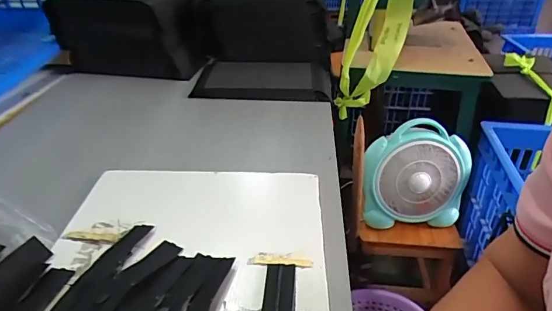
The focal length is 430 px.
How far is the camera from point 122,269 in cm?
46.2

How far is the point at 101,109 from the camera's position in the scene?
0.966 meters

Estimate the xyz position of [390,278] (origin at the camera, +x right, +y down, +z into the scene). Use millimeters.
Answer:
(359, 384, 1346)

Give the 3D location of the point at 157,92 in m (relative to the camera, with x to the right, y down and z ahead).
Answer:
(-0.250, -0.132, 0.904)

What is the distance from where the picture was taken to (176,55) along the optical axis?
1.010 m

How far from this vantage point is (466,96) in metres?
1.011

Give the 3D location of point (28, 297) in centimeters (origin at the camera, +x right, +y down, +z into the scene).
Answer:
(-24.8, 14.2, 43.1)

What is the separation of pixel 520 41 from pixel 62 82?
1.990 m

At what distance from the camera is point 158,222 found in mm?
653

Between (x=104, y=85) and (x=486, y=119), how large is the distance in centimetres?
91.1

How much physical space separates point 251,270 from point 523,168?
0.906 meters

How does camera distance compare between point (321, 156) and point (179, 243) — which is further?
point (321, 156)

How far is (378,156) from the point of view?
36.46 inches

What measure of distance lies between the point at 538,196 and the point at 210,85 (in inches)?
25.77

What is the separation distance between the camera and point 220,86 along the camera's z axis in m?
0.857

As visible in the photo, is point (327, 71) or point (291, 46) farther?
point (291, 46)

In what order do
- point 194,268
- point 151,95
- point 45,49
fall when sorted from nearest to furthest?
1. point 194,268
2. point 151,95
3. point 45,49

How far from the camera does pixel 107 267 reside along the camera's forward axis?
0.463 meters

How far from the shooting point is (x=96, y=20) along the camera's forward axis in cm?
91.6

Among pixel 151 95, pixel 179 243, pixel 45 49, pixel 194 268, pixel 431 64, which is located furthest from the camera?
pixel 431 64

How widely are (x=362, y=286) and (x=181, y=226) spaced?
1.787ft

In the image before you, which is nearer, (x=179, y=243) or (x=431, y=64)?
(x=179, y=243)

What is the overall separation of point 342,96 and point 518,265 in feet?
2.252
